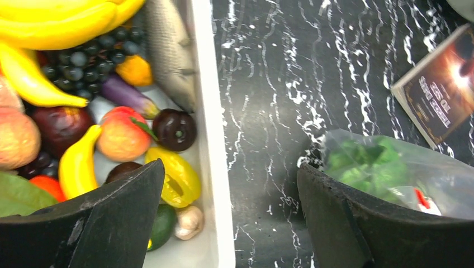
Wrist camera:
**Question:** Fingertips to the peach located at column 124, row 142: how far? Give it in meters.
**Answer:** 0.204 metres

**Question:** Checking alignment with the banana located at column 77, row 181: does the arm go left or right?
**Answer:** left

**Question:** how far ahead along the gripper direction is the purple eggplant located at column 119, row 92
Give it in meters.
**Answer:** 0.179 metres

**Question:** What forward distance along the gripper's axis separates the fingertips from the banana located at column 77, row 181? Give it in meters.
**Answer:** 0.057 metres

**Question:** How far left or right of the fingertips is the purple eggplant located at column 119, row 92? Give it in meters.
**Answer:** 0.157 metres left

